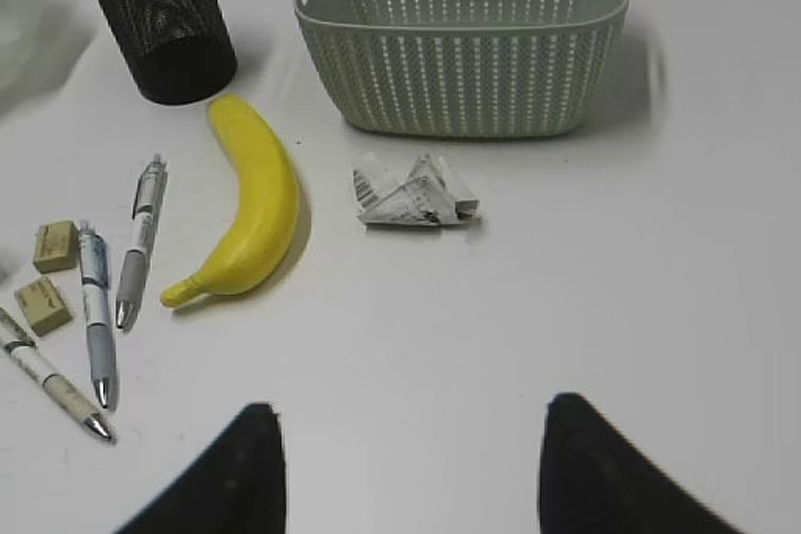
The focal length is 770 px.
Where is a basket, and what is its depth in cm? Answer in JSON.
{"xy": [437, 41], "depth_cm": 44.4}
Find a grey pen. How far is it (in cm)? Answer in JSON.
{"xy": [152, 185], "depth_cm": 50.9}
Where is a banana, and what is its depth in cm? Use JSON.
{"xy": [255, 243], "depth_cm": 43.5}
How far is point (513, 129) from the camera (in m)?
0.498
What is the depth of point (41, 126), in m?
0.567
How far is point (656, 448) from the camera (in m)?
0.363
